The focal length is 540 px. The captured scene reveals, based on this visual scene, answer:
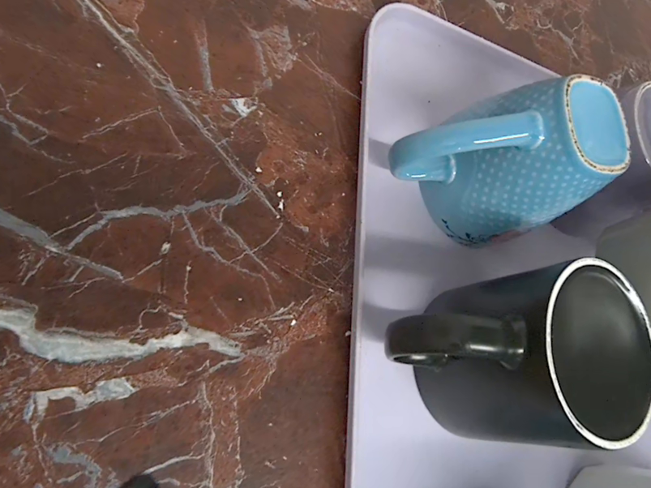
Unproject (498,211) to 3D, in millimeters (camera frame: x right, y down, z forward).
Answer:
(97, -17, 291)

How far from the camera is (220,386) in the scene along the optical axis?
263mm

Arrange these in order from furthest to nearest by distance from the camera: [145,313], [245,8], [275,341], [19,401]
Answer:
1. [245,8]
2. [275,341]
3. [145,313]
4. [19,401]

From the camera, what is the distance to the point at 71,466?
0.23 m

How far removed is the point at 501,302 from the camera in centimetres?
25.4

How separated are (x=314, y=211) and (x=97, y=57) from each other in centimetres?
12.2

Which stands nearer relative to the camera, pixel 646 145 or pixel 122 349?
pixel 122 349

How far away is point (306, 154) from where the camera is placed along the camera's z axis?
302 millimetres

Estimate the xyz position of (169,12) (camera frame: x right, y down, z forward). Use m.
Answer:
(-0.076, -0.110, 0.284)

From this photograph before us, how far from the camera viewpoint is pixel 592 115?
25.3cm

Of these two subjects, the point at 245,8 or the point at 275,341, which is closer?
the point at 275,341

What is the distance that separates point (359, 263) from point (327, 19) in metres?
0.14

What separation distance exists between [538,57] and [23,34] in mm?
344

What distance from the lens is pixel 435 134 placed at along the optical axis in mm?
267

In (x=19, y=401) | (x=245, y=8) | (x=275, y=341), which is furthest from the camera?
(x=245, y=8)

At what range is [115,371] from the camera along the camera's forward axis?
246 mm

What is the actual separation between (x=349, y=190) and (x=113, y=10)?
0.466ft

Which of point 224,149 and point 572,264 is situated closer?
point 572,264

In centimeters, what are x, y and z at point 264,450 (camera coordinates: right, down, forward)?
(-2.5, 8.6, 26.5)

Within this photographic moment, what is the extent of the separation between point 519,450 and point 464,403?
0.08 meters

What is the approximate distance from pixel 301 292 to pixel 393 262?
5.7cm

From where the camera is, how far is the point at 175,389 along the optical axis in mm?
255

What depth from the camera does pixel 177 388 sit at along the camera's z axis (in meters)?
0.26
